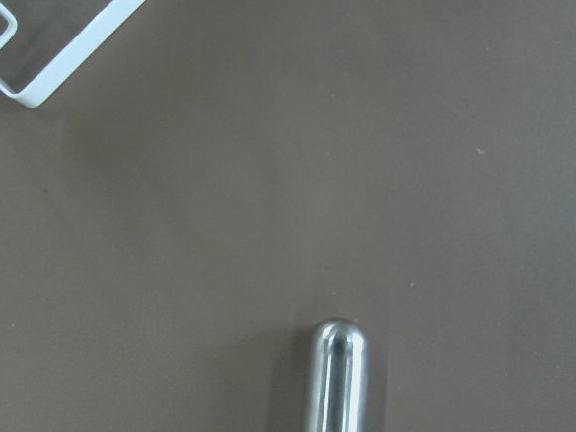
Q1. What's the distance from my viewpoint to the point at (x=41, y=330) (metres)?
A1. Approximately 0.193 metres.

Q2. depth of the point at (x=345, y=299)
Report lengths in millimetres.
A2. Approximately 194 millimetres.

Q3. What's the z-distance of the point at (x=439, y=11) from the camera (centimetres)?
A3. Approximately 20.9 centimetres.

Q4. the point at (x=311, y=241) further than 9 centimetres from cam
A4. Yes.

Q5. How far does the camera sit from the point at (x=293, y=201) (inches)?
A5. Approximately 7.8 inches.

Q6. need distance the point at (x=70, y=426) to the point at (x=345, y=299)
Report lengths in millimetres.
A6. Approximately 125 millimetres.

